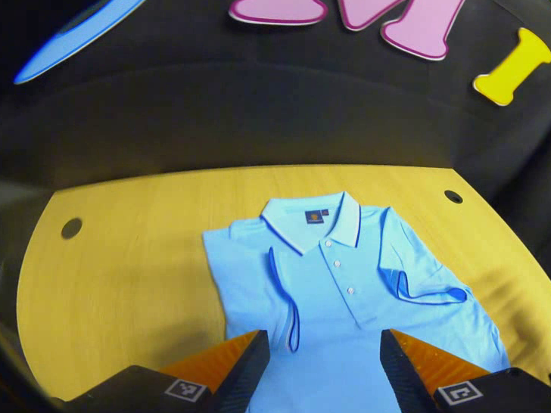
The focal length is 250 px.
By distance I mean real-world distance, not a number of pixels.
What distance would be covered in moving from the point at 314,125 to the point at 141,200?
0.35 m

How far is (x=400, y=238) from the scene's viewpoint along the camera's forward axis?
356 millimetres

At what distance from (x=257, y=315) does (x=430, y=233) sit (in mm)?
350

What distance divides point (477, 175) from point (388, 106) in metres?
0.50

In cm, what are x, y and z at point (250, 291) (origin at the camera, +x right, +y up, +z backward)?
(-3.5, -11.8, -28.3)

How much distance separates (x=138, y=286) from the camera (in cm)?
28.2

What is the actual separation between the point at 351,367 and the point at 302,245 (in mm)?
201

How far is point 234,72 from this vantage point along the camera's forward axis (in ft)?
0.92

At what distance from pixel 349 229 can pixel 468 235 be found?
0.29 meters

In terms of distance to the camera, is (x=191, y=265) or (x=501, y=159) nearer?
(x=191, y=265)

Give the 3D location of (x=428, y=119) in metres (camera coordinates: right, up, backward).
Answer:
(0.298, 0.213, -0.393)

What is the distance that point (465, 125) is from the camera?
40.7 centimetres

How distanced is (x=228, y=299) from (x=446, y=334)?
0.30 m

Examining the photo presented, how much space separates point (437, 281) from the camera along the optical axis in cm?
28.3

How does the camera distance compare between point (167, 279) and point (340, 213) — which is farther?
point (340, 213)

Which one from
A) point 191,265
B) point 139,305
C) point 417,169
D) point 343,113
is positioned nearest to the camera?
point 139,305

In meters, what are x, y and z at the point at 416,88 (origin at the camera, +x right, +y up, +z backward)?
(0.228, 0.244, -0.324)

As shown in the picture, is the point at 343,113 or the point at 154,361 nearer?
the point at 154,361

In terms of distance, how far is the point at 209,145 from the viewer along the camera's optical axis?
15.83 inches

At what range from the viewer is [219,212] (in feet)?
1.31

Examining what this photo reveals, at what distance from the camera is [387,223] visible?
38.0cm

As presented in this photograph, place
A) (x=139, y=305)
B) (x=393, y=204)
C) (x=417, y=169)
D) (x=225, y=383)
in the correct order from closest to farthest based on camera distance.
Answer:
(x=225, y=383)
(x=139, y=305)
(x=393, y=204)
(x=417, y=169)

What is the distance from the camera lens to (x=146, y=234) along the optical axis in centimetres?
35.4
